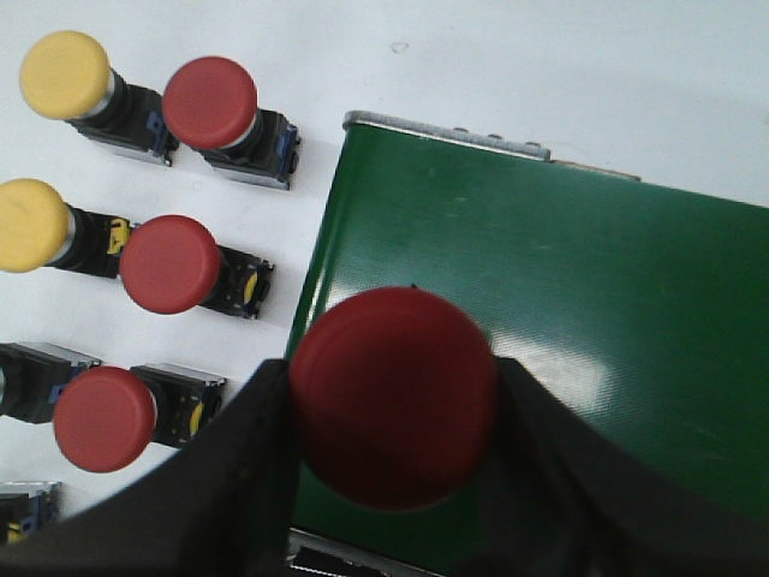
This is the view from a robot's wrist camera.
[request] How wide should I open the fingers to get around the red button seen at [209, 99]? Use a full sentence.
[reply] A grasp on the red button seen at [209, 99] requires a jaw opening of about 0.037 metres.
[request] Do you know how wide the yellow button seen at [65, 69] is? Use a full sentence.
[reply] The yellow button seen at [65, 69] is approximately 0.037 metres in width.
